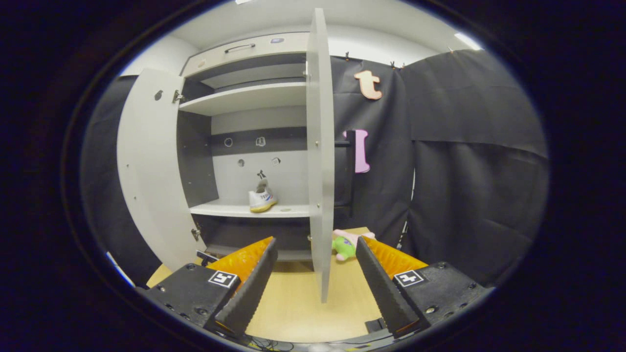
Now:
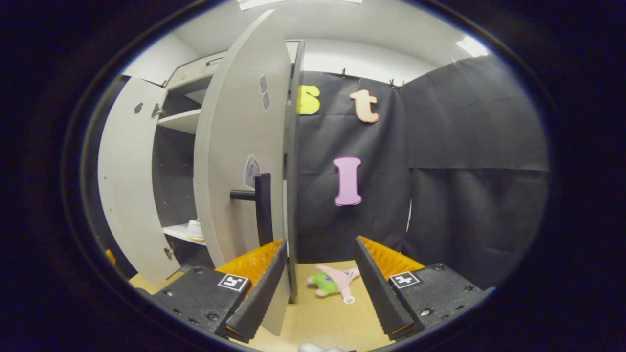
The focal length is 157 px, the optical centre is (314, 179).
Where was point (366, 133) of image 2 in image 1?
[371, 108]
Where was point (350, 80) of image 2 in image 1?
[353, 62]
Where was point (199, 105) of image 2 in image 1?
[215, 90]
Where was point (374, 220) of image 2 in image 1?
[382, 188]
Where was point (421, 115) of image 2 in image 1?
[421, 93]
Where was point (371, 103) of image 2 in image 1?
[375, 83]
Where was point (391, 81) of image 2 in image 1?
[392, 63]
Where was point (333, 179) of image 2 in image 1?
[342, 149]
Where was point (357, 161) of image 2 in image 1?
[364, 133]
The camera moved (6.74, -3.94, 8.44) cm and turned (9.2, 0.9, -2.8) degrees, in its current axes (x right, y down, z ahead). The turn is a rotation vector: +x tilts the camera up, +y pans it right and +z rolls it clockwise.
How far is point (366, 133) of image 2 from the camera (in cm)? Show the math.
In image 1: (371, 108)
Lens distortion: too large to triangulate
Depth by eye ≈ 88.7 cm
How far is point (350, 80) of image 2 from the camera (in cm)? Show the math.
In image 1: (353, 62)
Lens distortion: too large to triangulate
Depth by eye ≈ 86.2 cm
